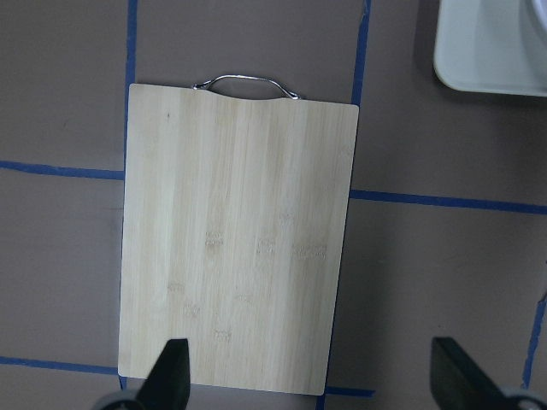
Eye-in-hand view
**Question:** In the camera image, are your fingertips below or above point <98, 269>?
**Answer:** below

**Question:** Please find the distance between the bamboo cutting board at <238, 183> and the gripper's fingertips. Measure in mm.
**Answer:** 289 millimeters

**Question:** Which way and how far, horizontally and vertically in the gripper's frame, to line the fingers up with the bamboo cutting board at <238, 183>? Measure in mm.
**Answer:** left by 56 millimeters, then up by 52 millimeters

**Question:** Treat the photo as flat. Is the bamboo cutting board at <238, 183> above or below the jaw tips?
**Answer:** above

